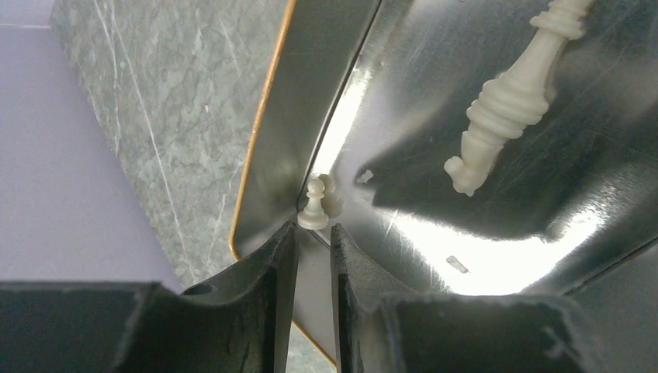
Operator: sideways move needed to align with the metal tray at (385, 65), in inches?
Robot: From here, 1.1 inches to the right.
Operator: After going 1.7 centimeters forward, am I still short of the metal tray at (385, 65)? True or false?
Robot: true
